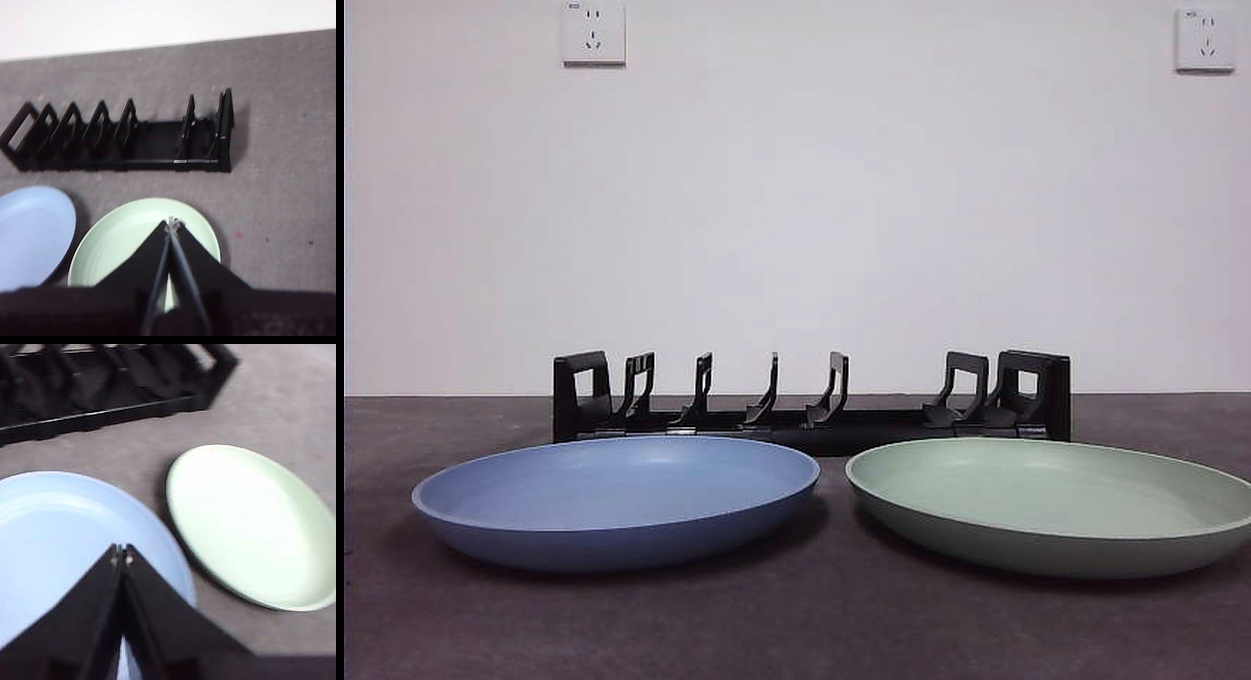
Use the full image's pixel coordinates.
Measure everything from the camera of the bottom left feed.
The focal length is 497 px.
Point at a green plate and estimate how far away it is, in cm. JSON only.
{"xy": [256, 524], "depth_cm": 52.5}
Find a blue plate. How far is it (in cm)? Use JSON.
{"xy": [43, 565], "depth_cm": 39.8}
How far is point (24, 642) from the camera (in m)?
0.084
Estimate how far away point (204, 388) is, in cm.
62.4
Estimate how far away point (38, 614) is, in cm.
37.0
